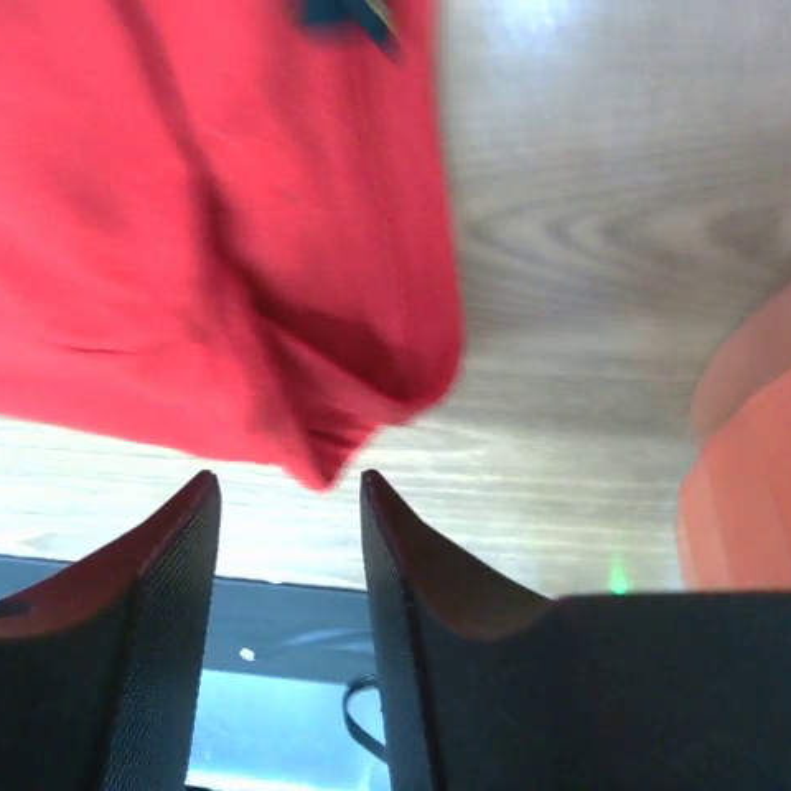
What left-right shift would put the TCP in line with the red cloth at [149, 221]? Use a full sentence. The lateral shift required before the jaws line up with the red cloth at [149, 221] is 2.9 centimetres to the left.
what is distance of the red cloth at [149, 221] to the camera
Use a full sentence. The distance between the camera and the red cloth at [149, 221] comes out to 13.9 centimetres.
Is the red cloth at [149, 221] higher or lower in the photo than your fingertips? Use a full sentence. In the photo, the red cloth at [149, 221] appears higher than the fingertips.
